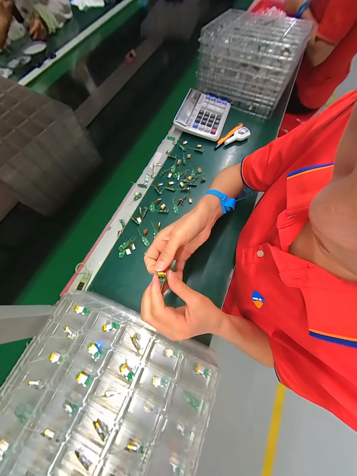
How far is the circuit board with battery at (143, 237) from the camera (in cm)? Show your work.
Edge pixels: (138, 227), (144, 245)
Physical span ~ 5.0 cm
Apparent span = sqrt((144 - 138)**2 + (245 - 227)**2) = 19 px
Focal length ~ 170 px
Depth = focal length * physical span / apparent span = 170 * 5.0 / 19 = 44.7 cm
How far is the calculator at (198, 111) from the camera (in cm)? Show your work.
Edge pixels: (179, 107), (224, 124)
Physical span ~ 16.5 cm
Apparent span = sqrt((224 - 179)**2 + (124 - 107)**2) = 48 px
Depth = focal length * physical span / apparent span = 170 * 16.5 / 48 = 58.4 cm
